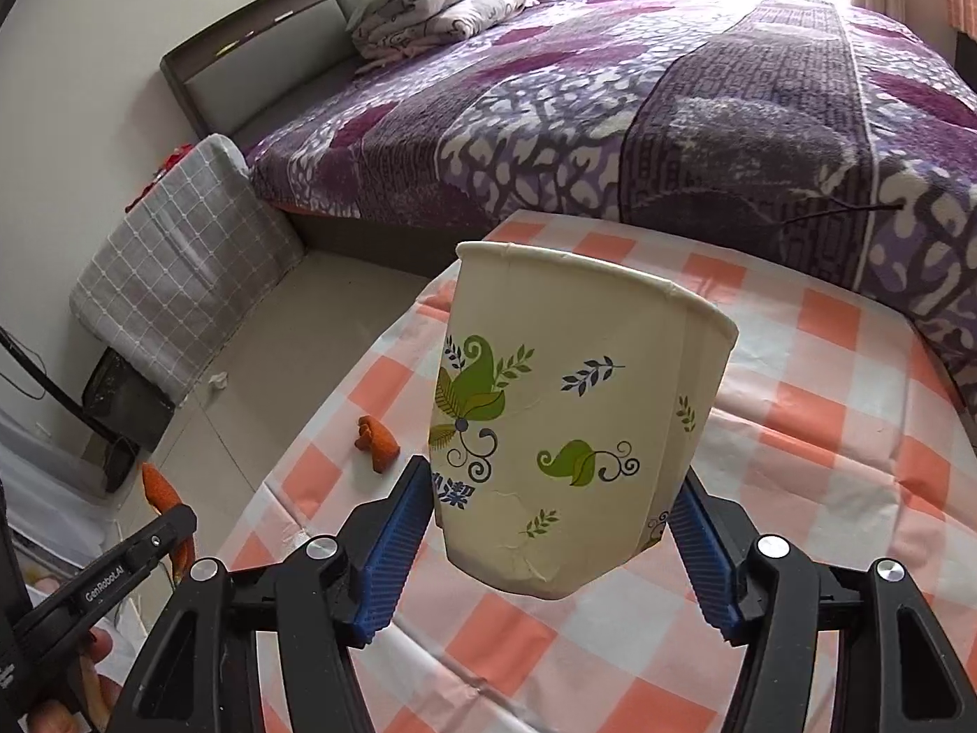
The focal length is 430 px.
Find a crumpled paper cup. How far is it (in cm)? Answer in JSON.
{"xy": [565, 418], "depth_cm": 8.7}
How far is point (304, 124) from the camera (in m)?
1.00
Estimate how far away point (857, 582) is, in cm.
6.3
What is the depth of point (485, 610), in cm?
24.2
